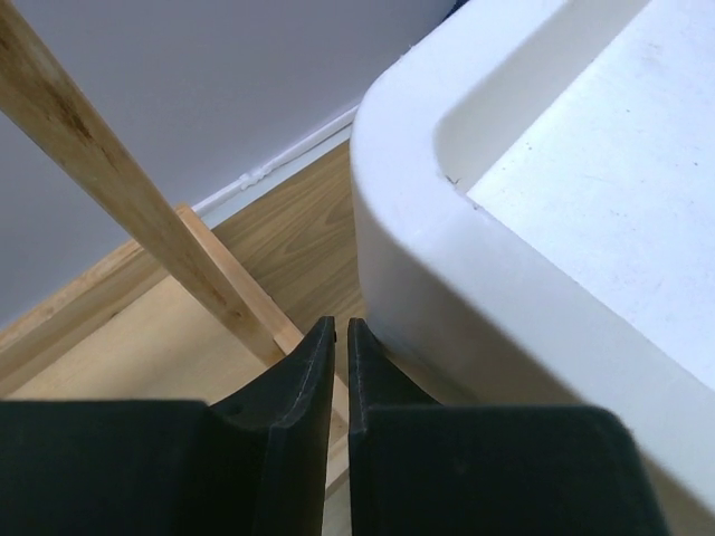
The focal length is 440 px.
0.04 meters — is the surface at (x=461, y=288) closer than that to the camera? True or false? False
Tell me the distance from the viewpoint to the surface at (x=152, y=143). 0.339 meters
Depth estimate for the surface at (x=181, y=47), please. 0.302 meters
Distance from camera to the surface at (x=311, y=216): does it exceed 0.2 meters? True or false? True
Range to the surface at (x=163, y=334)? 0.351 meters
